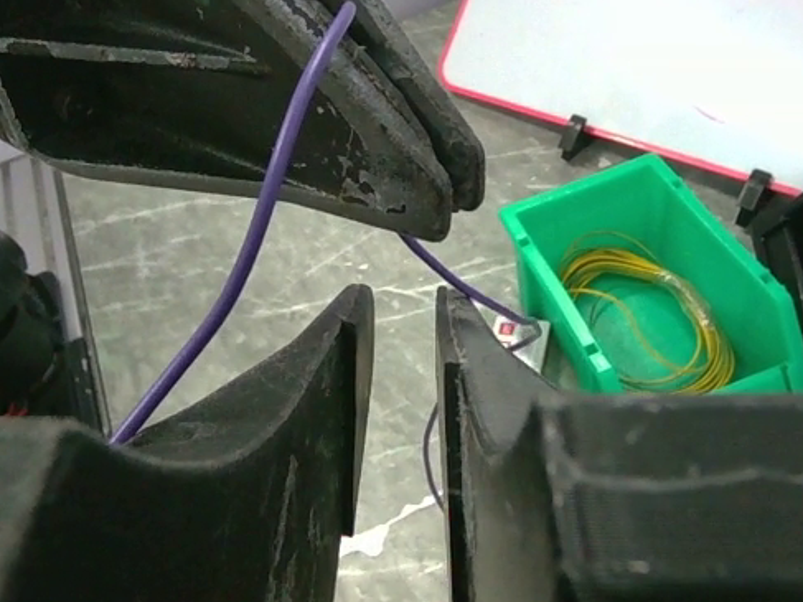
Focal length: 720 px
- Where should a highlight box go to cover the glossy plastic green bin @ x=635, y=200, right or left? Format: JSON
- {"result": "right"}
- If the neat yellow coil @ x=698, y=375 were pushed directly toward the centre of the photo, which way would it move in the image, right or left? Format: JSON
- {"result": "left"}
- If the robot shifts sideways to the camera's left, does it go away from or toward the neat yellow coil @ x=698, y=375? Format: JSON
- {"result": "away from"}
